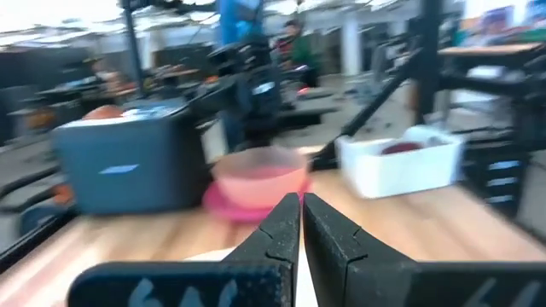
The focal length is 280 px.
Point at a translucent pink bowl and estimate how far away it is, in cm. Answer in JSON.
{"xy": [271, 166], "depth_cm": 54.4}
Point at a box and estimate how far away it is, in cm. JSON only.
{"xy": [381, 175], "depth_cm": 47.8}
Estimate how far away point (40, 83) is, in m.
3.58
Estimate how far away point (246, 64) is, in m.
0.45
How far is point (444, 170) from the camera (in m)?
0.49
